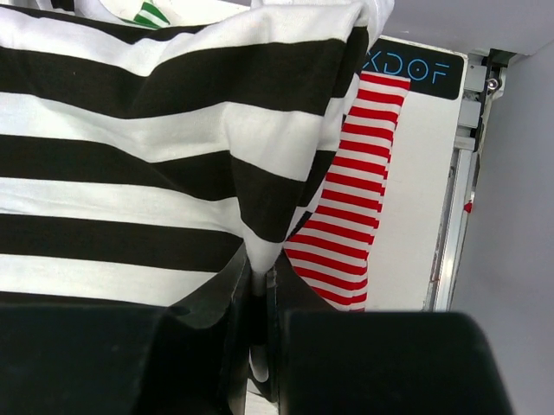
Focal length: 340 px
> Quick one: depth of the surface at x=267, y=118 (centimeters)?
Looks like 12.5 centimeters.
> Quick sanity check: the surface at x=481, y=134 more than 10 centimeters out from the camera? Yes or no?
yes
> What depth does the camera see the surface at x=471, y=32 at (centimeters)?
Approximately 24.5 centimeters.
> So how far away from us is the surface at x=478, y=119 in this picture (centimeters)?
Depth: 26.8 centimeters.
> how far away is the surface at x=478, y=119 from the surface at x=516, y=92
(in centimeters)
roughly 3.1 centimeters
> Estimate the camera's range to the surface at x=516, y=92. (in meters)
I'd say 0.257 meters.
